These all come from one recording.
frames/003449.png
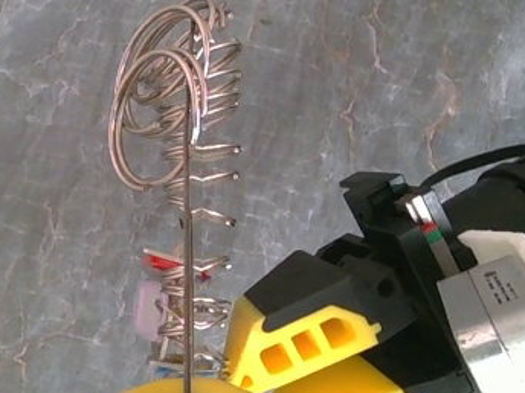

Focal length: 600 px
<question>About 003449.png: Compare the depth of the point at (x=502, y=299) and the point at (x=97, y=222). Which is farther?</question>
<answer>The point at (x=97, y=222) is more distant.</answer>
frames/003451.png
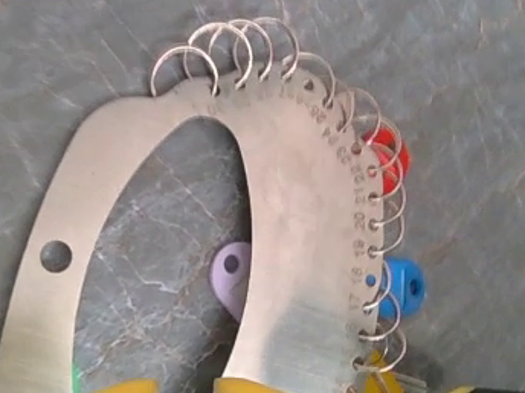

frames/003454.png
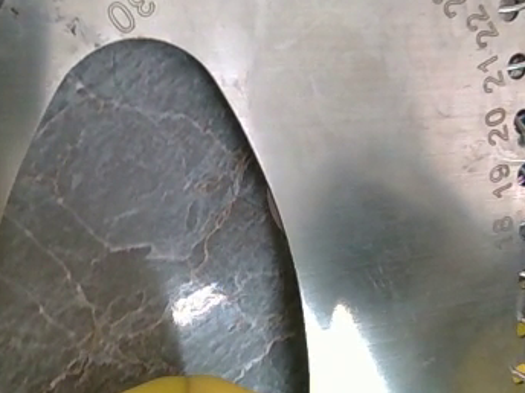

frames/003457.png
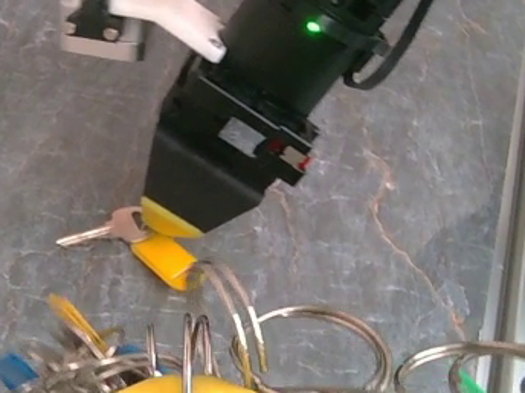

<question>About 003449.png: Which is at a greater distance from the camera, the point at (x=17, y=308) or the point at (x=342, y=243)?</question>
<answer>the point at (x=17, y=308)</answer>
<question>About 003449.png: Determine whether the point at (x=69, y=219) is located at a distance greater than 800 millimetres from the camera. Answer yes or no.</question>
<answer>No.</answer>
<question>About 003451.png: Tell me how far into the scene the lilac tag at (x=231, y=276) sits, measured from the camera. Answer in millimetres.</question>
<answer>It's 203 millimetres away.</answer>
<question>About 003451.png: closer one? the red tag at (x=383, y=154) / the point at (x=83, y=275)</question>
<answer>The point at (x=83, y=275) sits closer.</answer>
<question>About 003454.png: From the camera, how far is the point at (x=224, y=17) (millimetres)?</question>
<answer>Looks like 82 millimetres.</answer>
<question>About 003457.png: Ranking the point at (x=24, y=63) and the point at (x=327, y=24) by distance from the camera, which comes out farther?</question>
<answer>The point at (x=24, y=63) is further.</answer>
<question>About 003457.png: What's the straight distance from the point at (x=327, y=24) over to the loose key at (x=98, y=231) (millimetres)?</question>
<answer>It comes to 164 millimetres.</answer>
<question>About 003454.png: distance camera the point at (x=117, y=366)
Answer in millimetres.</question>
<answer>The camera is 87 millimetres from the point at (x=117, y=366).</answer>
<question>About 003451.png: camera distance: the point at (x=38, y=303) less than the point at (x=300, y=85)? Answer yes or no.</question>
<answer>Yes.</answer>
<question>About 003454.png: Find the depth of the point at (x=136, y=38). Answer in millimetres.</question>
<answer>About 78 millimetres.</answer>
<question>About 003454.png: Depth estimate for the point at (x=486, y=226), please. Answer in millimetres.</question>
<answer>About 108 millimetres from the camera.</answer>
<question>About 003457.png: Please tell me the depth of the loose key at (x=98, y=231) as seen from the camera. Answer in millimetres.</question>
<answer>Looks like 318 millimetres.</answer>
